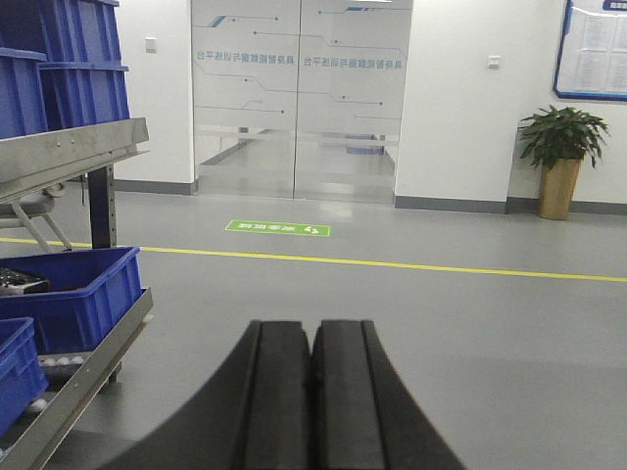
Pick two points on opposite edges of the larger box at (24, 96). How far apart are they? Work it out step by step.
Actual size ≈ 14.9 cm
Edges: (24, 51), (24, 134)
Apparent size = 134 - 51 = 83 px
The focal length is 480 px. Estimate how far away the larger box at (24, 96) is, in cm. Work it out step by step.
Depth = focal length × actual size / apparent size = 480 × 14.9 / 83 = 86.2 cm
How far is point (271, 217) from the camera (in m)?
3.785
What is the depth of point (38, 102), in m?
0.936
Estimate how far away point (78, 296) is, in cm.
116.1
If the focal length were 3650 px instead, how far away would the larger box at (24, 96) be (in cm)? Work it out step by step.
Depth = focal length × actual size / apparent size = 3650 × 14.9 / 83 = 655.2 cm
